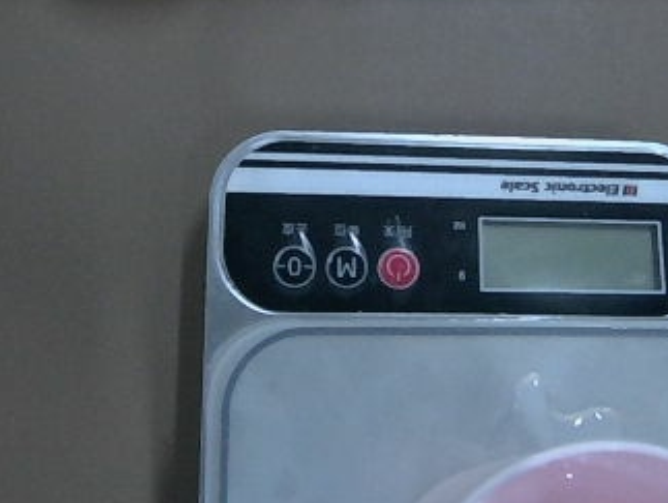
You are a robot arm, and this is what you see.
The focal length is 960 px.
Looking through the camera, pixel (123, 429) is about 10.9 inches away.
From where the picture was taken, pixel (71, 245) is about 11.1 inches away.
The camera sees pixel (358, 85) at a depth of 11.6 inches.
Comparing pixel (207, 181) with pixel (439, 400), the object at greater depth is pixel (207, 181).
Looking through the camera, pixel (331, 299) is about 10.4 inches away.
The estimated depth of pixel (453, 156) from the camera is 10.8 inches.
